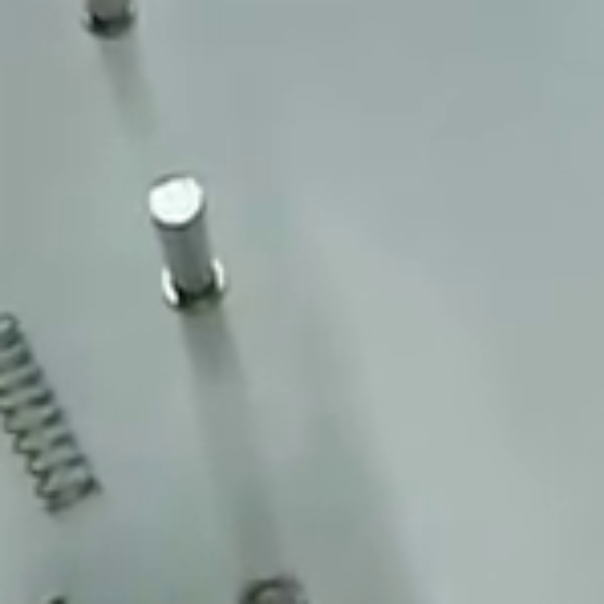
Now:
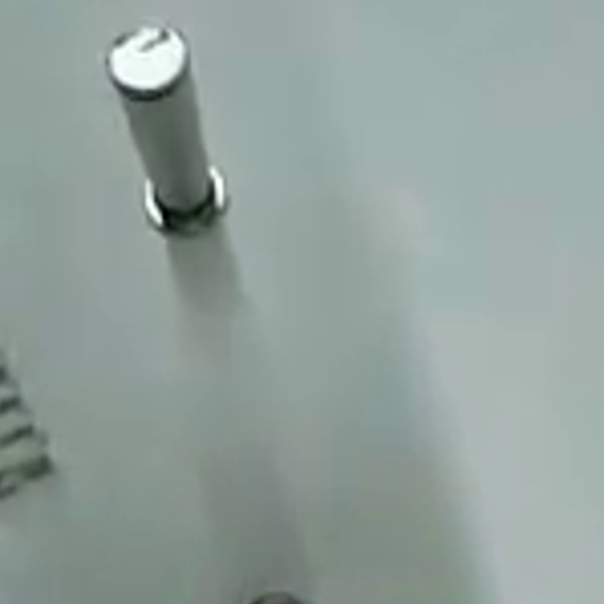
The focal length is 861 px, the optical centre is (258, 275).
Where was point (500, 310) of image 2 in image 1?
[438, 368]
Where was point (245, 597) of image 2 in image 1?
[248, 600]
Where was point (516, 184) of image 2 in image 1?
[452, 269]
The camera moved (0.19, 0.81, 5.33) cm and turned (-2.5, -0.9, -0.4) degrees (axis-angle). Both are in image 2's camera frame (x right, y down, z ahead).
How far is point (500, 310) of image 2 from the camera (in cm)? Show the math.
Same point in image 1: (438, 368)
Lens distortion: too large to triangulate
Depth by eye ≈ 16.7 cm
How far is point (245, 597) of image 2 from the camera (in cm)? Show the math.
Same point in image 1: (248, 600)
Lens distortion: too large to triangulate
Depth by eye ≈ 15.2 cm
